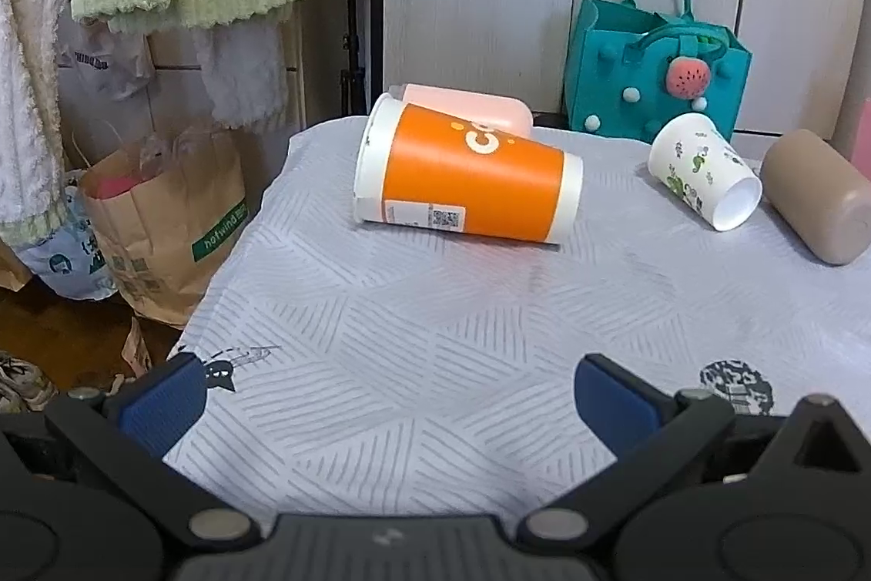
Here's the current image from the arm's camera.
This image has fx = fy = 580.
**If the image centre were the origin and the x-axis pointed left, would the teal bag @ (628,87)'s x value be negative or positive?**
Negative.

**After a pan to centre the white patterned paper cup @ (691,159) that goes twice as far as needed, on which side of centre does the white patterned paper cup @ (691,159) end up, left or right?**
Left.

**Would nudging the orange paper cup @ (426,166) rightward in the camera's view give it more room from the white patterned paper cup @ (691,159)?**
No.

